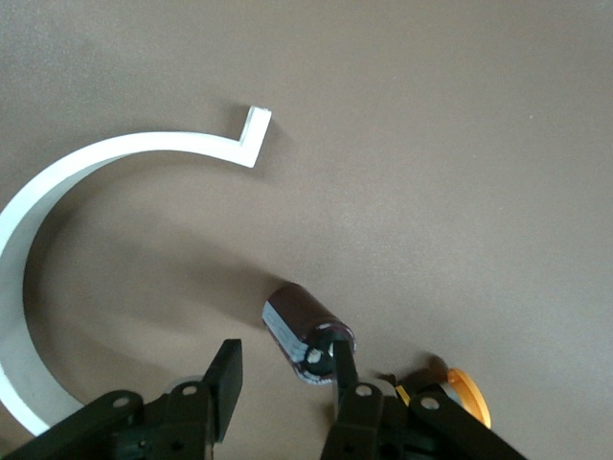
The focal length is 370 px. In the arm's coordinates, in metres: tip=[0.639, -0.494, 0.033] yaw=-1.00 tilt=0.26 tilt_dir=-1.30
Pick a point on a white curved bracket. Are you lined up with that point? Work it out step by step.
White curved bracket: pixel (33, 397)
Spot straight below the gripper: (272, 338)
Gap right in the picture: about -0.107 m
Gap up in the picture: about -0.005 m
Picture right, in the arm's axes = (cos(yaw), sin(yaw)) = (cos(-1.00), sin(-1.00)) = (0.540, -0.841)
Picture up, in the arm's axes = (-sin(yaw), cos(yaw)) = (0.841, 0.540)
Move = gap right * picture right + gap up * picture up = -0.107 * (0.540, -0.841) + (-0.005) * (0.841, 0.540) = (-0.062, 0.087) m
Goal = tip + move = (0.639, -0.494) + (-0.062, 0.087) = (0.577, -0.407) m
Distance to move = sqrt((-0.062)^2 + 0.087^2) = 0.107 m
Lined up (within 0.02 m)? 0.107 >= 0.02, so no
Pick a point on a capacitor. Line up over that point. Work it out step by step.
Capacitor: pixel (305, 330)
Spot straight below the gripper: (272, 338)
Gap right in the picture: about 0.009 m
Gap up in the picture: about 0.021 m
Picture right, in the arm's axes = (cos(yaw), sin(yaw)) = (cos(-1.00), sin(-1.00)) = (0.540, -0.841)
Picture up, in the arm's axes = (-sin(yaw), cos(yaw)) = (0.841, 0.540)
Move = gap right * picture right + gap up * picture up = 0.009 * (0.540, -0.841) + 0.021 * (0.841, 0.540) = (0.023, 0.004) m
Goal = tip + move = (0.639, -0.494) + (0.023, 0.004) = (0.662, -0.490) m
Distance to move = sqrt(0.023^2 + 0.004^2) = 0.023 m
Lined up already (within 0.02 m)? 0.023 >= 0.02, so no
